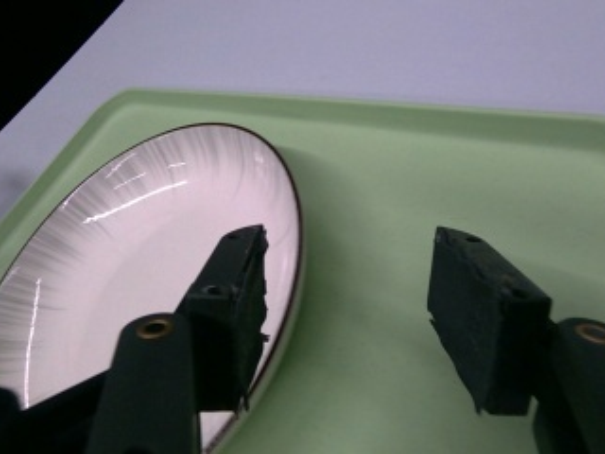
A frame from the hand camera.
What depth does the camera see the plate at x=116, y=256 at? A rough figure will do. approx. 9 in
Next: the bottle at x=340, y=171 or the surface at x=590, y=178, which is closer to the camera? no bottle in this image
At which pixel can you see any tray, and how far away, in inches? x=494, y=161, 6 in
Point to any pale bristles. not in this picture
